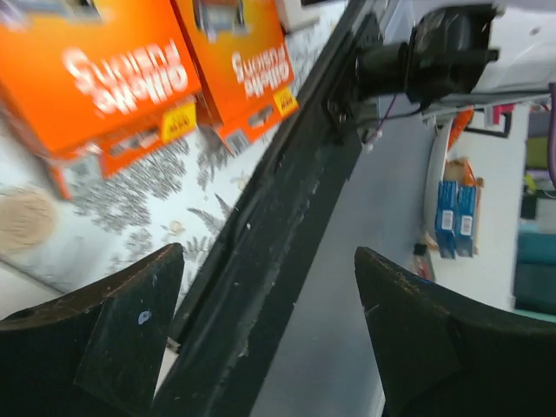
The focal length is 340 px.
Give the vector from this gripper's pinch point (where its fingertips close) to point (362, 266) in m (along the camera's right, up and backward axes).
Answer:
(0.037, -0.004, 0.015)

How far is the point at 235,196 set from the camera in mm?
280

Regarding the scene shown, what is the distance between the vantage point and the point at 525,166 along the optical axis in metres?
2.402

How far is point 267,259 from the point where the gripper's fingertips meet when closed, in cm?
17.7

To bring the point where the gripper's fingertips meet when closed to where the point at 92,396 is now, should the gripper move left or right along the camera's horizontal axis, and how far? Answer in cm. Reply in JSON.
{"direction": "left", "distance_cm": 3.9}

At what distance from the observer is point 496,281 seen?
2.053m

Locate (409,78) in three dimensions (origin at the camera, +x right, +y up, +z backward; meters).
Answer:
(0.155, 0.149, -0.380)

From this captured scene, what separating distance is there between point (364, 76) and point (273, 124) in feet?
0.671

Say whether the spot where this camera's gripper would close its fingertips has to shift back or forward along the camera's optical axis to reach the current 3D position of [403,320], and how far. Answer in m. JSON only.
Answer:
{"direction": "back", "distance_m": 0.056}

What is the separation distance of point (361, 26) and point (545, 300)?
2.139 m

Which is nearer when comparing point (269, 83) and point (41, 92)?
point (41, 92)

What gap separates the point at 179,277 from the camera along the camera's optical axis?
0.145 meters

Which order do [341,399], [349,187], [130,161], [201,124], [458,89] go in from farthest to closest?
1. [341,399]
2. [349,187]
3. [458,89]
4. [201,124]
5. [130,161]

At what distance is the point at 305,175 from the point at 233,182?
0.372 ft

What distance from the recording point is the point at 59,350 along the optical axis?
6.4 cm

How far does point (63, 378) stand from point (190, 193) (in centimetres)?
18.5

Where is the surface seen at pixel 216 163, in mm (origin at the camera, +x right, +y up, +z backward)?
(-42, 37, -262)

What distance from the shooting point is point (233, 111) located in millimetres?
237

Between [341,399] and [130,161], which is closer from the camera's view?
[130,161]

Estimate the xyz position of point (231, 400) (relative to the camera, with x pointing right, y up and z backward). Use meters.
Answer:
(-0.035, -0.166, -0.297)

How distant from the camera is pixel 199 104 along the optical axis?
0.743 ft

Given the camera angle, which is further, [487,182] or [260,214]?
[487,182]

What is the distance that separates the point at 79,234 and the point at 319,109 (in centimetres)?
28.1

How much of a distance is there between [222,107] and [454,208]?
615 mm

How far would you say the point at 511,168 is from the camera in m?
2.364

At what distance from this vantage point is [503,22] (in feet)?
1.088

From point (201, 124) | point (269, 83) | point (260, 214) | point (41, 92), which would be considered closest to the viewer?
point (41, 92)
